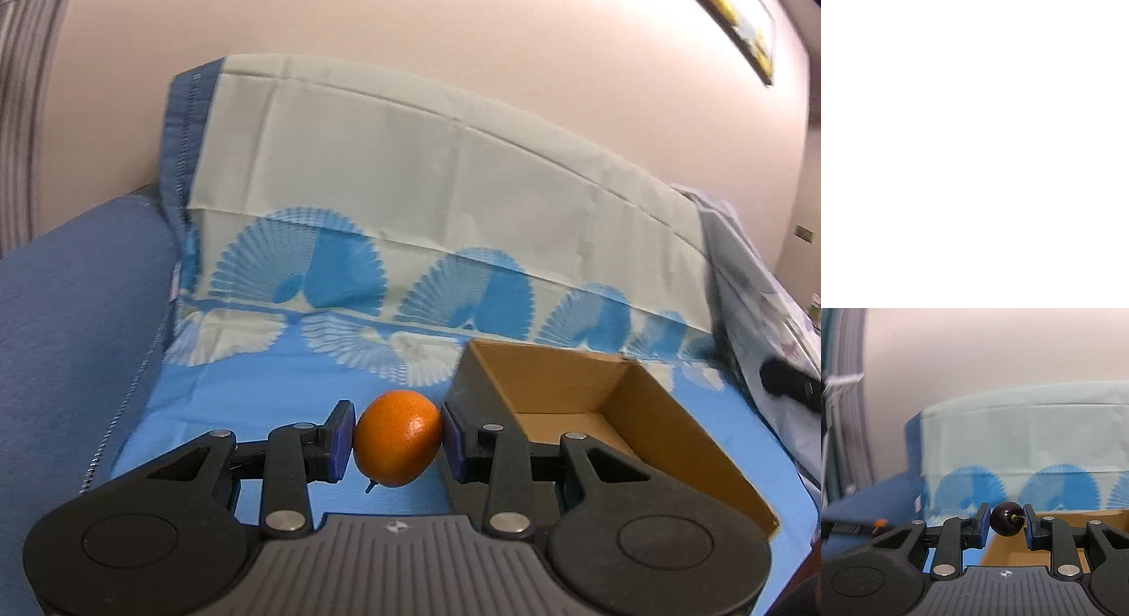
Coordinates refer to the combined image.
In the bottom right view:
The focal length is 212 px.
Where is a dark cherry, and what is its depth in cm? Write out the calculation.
Pixel: (1006, 518)
Endpoints: (1007, 501), (1007, 536)
Size in the image = 536 - 501 = 35 px
Actual size: about 2.2 cm
Distance = focal length * actual size / size in the image = 212 * 2.2 / 35 = 13.3 cm
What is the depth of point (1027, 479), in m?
0.681
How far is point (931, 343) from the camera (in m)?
0.846
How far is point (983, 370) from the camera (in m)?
0.835
